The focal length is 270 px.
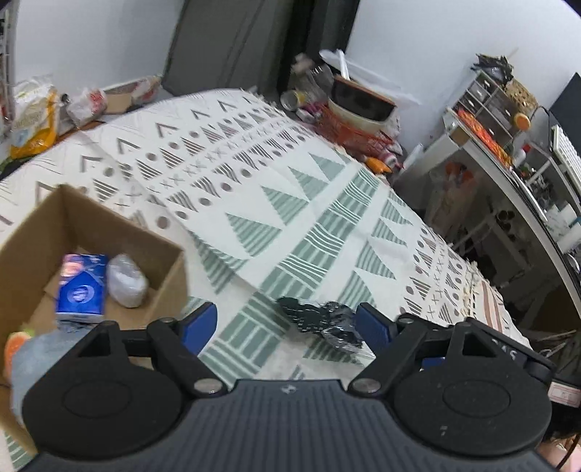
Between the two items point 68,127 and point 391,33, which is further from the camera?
point 68,127

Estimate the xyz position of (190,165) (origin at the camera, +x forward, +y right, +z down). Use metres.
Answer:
(0.381, -0.148, -0.117)

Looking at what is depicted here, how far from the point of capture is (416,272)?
414 mm

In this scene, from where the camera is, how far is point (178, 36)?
1064 mm

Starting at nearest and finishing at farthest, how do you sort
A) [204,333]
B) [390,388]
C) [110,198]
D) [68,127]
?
[390,388], [204,333], [110,198], [68,127]

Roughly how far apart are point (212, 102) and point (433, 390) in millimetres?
580

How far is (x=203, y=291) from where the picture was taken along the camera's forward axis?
0.903 ft

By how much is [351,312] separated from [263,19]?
118.2 centimetres

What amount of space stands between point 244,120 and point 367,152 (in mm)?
309

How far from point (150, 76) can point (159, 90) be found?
11.6 cm

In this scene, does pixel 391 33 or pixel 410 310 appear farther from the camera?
pixel 391 33

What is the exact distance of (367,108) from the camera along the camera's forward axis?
519mm

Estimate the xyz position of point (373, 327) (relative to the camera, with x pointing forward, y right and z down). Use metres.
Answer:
(0.117, 0.040, 0.039)

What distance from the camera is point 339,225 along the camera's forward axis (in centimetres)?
41.8

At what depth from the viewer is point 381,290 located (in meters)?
0.362

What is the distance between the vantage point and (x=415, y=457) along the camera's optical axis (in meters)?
0.035

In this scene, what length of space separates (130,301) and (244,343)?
11.8 centimetres

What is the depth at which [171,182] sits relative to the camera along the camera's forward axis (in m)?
0.350

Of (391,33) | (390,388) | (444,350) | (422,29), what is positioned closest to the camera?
(390,388)

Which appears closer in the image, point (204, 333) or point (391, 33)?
point (204, 333)

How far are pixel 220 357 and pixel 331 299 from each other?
147mm

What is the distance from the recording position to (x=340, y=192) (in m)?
0.475

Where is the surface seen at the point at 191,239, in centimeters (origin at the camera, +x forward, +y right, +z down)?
(29.0, -10.8, -0.3)
